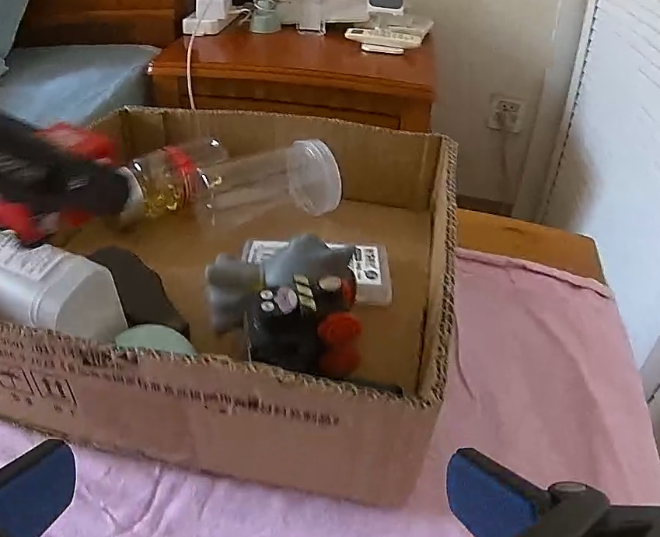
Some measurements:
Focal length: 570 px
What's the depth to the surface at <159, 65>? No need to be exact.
35 inches
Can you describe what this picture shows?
An open cardboard box holding assorted items, including bottles and small toys, sits on a pink cloth in a bedroom, with a wooden nightstand behind it and parts of a gripper in view.
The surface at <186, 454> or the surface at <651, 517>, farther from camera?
The surface at <186, 454>
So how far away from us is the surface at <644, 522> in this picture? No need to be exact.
3 inches
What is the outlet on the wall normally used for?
It is used to plug in electrical devices so they get power.
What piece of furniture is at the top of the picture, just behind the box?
It is a wooden nightstand.
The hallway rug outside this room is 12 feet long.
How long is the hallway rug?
The hallway rug is 12 feet long.
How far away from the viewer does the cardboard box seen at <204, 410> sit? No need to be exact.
9 inches
